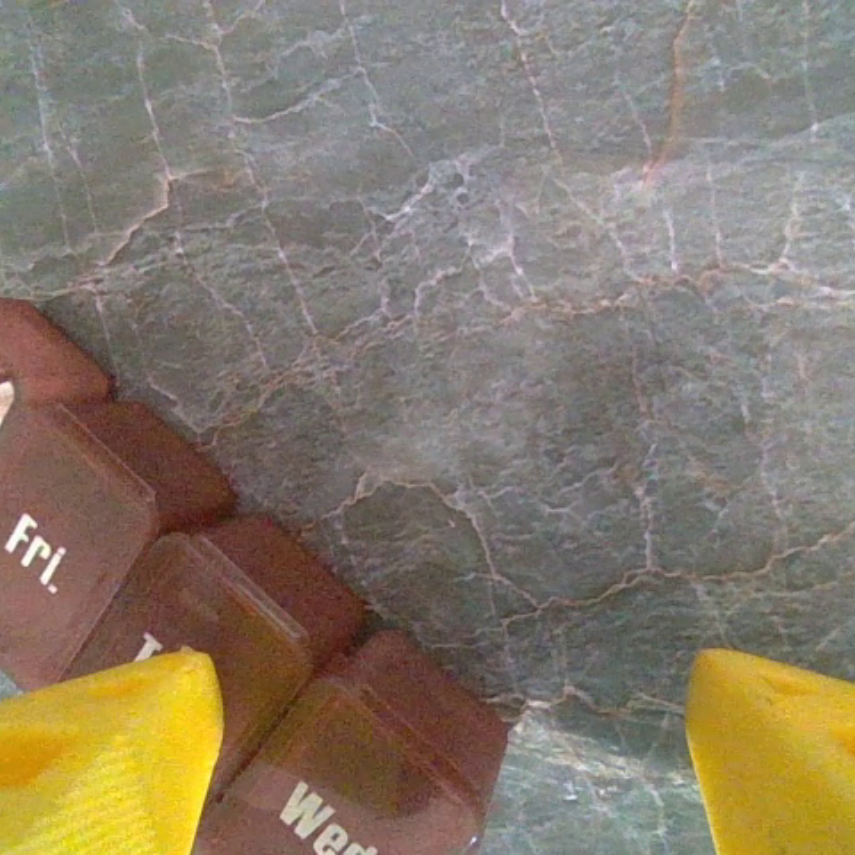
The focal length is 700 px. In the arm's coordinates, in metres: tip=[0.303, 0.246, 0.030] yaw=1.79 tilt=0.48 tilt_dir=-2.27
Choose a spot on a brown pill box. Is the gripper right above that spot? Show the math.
Brown pill box: pixel (382, 761)
Spot straight below the gripper: (480, 643)
Gap right in the image ≈ -0.007 m
Gap up in the image ≈ -0.008 m
Image right, in the arm's axes = (cos(yaw), sin(yaw)) = (cos(1.79), sin(1.79)) = (-0.217, 0.976)
Image up, in the arm's axes = (-sin(yaw), cos(yaw)) = (-0.976, -0.217)
Move = gap right * image right + gap up * image up = -0.007 * (-0.217, 0.976) + (-0.008) * (-0.976, -0.217) = (0.009, -0.005) m
Target = tip + move = (0.303, 0.246) + (0.009, -0.005) = (0.312, 0.241) m
Distance to move = sqrt(0.009^2 + (-0.005)^2) = 0.010 m
Lined up (within 0.02 m)? 0.010 < 0.02, so yes
